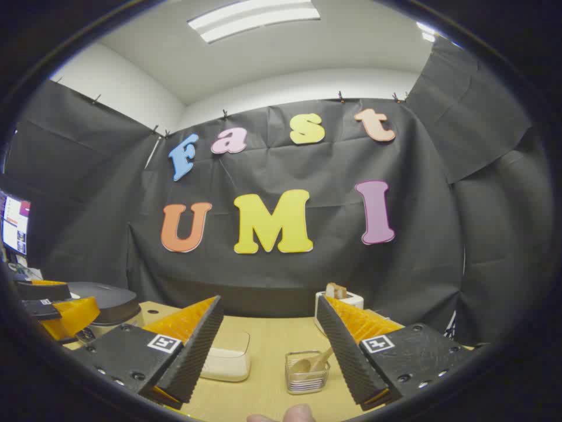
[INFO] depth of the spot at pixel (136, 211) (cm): 99.0
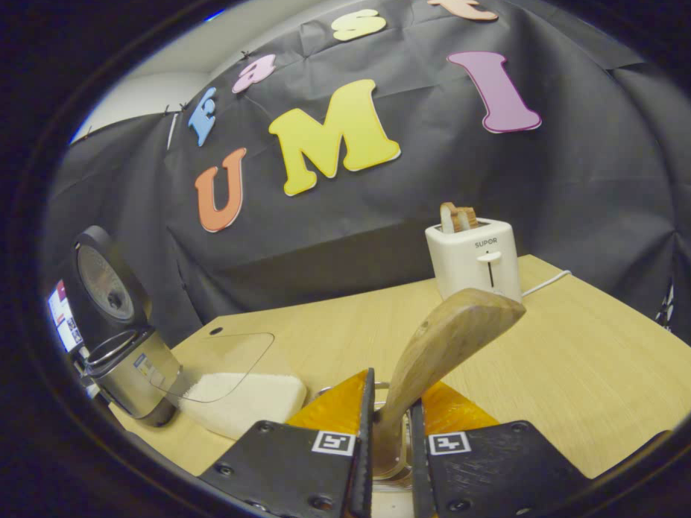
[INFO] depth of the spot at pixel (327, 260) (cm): 68.6
